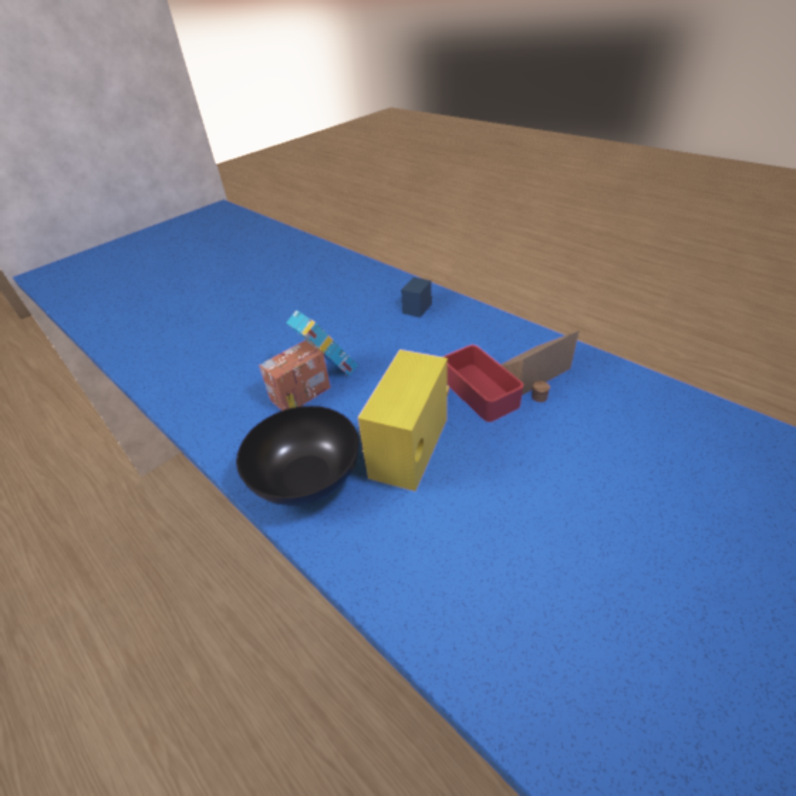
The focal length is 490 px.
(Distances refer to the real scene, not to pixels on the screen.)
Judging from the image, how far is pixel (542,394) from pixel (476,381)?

11.7 cm

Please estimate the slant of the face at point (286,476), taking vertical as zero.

87 degrees

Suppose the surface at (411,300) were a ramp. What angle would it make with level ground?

89 degrees

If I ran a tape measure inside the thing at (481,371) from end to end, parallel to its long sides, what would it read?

13.3 cm

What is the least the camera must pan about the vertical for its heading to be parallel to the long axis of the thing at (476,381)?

27 degrees

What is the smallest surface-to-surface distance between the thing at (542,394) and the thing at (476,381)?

2.4 cm

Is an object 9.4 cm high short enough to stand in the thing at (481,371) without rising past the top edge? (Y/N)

N

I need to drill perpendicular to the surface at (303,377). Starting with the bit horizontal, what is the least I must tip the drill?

0 degrees

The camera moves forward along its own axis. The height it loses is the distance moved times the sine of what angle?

42 degrees

